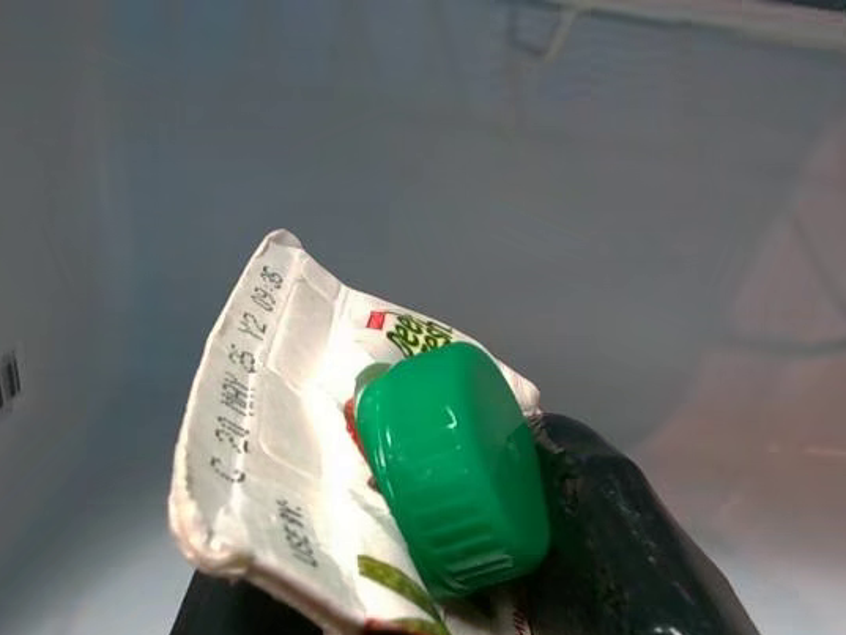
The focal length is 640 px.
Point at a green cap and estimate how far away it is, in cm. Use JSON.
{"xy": [443, 432], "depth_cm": 6.9}
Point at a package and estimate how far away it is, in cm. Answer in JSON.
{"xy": [271, 476], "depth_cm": 6.3}
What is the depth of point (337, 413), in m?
0.078
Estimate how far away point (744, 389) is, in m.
0.306
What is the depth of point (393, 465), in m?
0.069
